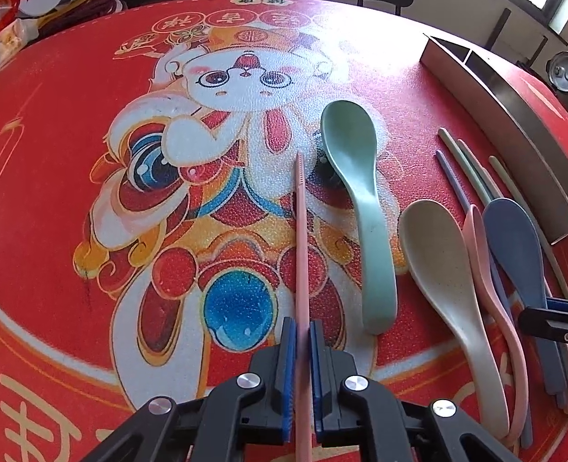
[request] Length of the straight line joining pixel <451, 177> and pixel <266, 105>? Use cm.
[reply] 14.8 cm
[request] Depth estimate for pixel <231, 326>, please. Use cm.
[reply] 12.7 cm
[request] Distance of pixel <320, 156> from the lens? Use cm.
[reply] 18.3 cm
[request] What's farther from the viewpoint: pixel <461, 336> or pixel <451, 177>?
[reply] pixel <451, 177>
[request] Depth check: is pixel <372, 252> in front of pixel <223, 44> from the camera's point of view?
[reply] yes
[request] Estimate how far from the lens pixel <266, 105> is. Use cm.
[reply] 20.5 cm
